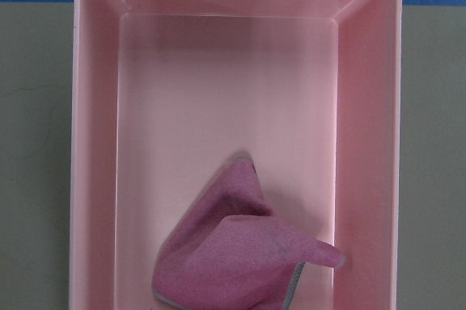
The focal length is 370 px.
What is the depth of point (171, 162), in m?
0.379
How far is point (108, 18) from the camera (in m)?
0.346
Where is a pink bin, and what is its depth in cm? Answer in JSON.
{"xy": [209, 60], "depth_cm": 37.9}
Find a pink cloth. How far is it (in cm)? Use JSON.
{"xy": [233, 258], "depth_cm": 32.5}
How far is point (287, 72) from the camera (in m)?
0.381
